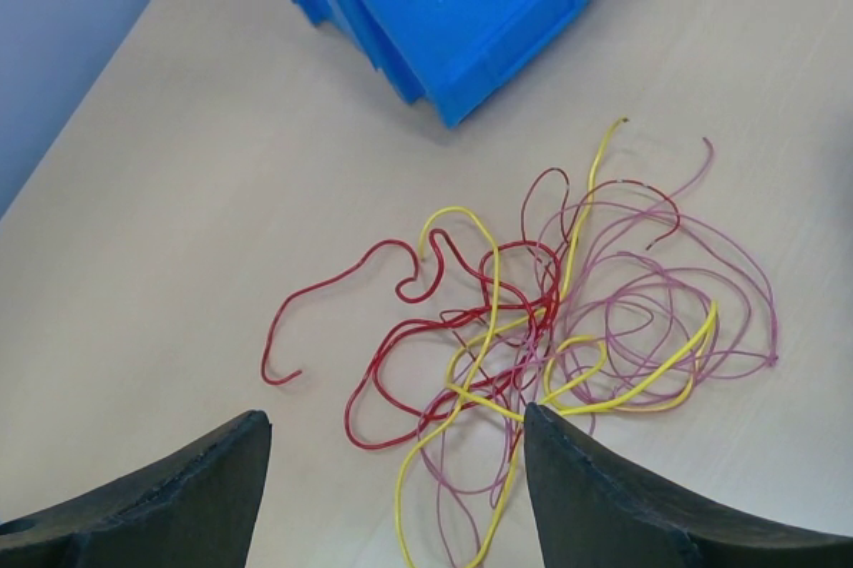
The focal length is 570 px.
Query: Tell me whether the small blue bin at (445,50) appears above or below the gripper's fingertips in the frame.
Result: Above.
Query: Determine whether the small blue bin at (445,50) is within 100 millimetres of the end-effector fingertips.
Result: No.
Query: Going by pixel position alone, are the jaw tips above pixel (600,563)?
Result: Yes.
